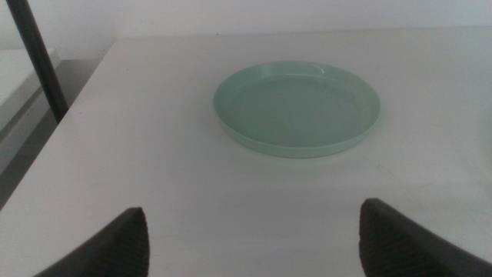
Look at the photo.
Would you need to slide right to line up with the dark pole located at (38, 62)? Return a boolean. False
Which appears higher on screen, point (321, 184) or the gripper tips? Point (321, 184).
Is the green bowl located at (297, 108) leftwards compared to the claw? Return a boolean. False
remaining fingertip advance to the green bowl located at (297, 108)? Around 11.8 in.
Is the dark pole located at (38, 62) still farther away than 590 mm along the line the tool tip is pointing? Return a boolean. False
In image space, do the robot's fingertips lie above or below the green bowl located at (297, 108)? Below.
